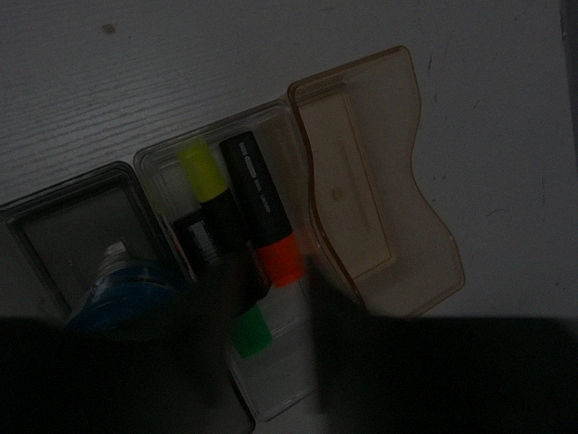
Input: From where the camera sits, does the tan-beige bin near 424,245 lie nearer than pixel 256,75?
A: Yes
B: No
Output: B
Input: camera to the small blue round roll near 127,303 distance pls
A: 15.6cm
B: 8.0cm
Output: A
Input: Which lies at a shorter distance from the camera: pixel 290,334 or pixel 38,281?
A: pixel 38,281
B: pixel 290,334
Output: A
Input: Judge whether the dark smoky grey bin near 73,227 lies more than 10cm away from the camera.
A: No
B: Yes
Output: B
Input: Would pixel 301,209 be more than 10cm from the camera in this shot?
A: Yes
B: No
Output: A
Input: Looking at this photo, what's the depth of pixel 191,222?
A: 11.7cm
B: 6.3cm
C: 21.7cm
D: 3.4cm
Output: C
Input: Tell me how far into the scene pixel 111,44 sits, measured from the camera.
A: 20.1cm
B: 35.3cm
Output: A
